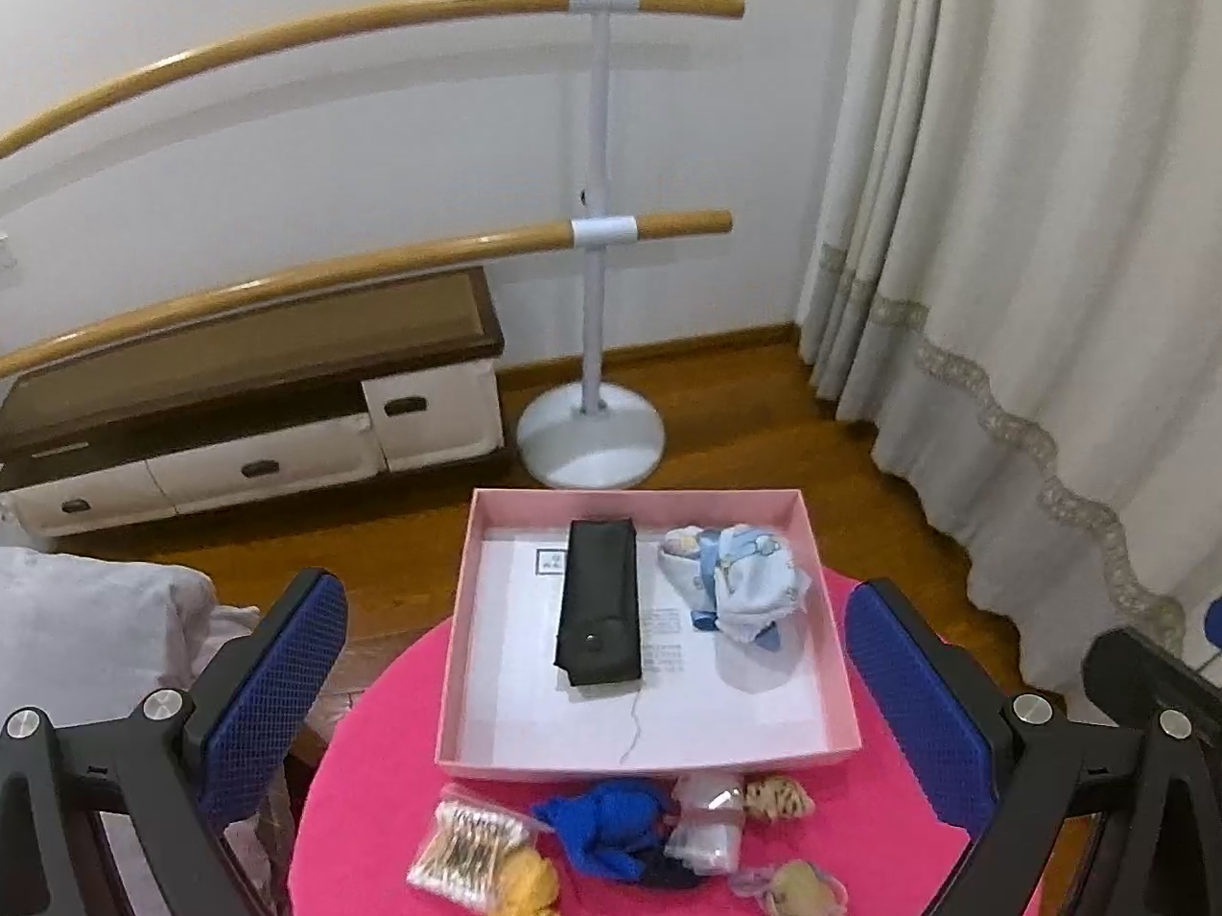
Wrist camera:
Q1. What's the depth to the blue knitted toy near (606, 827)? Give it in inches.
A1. 12.7

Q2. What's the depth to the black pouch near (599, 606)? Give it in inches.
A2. 17.8

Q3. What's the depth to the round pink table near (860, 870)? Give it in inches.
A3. 12.1

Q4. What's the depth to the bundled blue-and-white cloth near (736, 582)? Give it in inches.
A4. 17.2

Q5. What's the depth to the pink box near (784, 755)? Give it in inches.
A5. 14.9

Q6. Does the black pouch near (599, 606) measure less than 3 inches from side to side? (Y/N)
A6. Y

